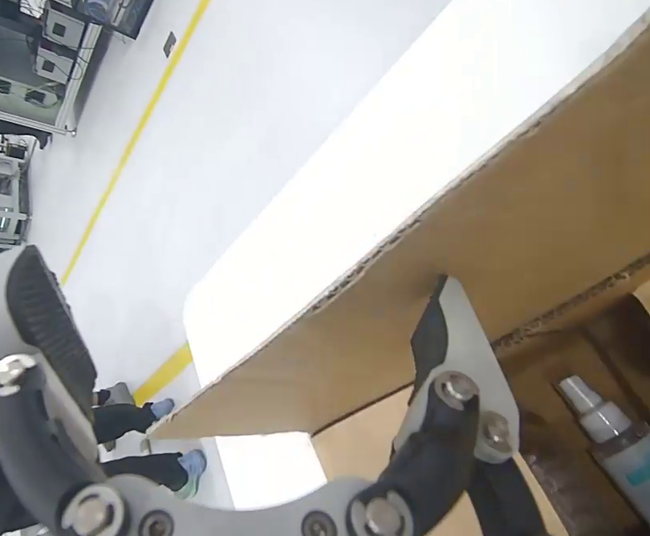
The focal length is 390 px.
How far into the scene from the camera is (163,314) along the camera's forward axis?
6.126 ft

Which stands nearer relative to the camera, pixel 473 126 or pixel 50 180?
pixel 473 126

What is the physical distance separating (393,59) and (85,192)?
2.588m

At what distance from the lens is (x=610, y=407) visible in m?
0.286

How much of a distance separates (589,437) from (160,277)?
1.917 m

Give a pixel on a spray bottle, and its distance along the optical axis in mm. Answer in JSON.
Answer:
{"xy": [633, 467], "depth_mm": 264}

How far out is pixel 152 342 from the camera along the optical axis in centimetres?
191.0

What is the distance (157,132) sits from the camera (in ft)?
6.604

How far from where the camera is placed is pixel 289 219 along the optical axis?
1.683 ft

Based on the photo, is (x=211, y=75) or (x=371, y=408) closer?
(x=371, y=408)

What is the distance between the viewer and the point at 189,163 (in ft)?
5.901

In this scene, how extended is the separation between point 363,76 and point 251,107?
52.9 cm

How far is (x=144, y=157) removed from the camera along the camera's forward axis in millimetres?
2095

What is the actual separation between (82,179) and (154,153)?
1.248 m

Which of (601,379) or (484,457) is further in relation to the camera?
(601,379)

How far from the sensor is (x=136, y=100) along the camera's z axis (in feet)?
7.300

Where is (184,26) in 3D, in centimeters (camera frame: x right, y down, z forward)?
(-73.4, -130.5, 190.3)

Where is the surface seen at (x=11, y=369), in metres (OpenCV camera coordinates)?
(-0.063, 0.021, 0.066)
